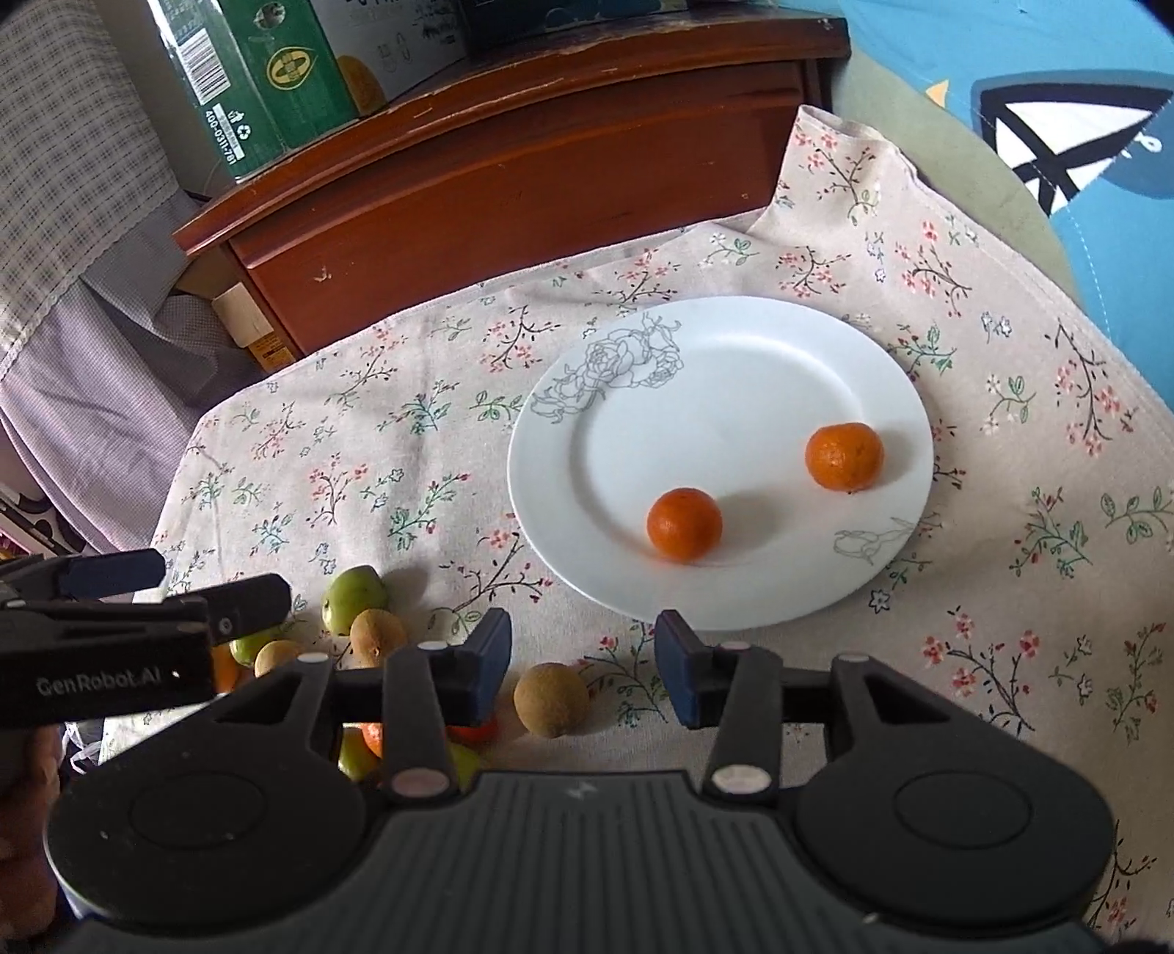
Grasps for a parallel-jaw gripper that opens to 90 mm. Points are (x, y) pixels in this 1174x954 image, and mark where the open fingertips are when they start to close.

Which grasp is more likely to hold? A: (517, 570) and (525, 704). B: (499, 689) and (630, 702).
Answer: B

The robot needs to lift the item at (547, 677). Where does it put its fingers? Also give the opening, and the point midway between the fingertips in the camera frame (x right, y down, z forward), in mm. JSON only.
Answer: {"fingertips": [[520, 756], [598, 657]], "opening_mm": 50, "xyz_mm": [-8, 82, 201]}

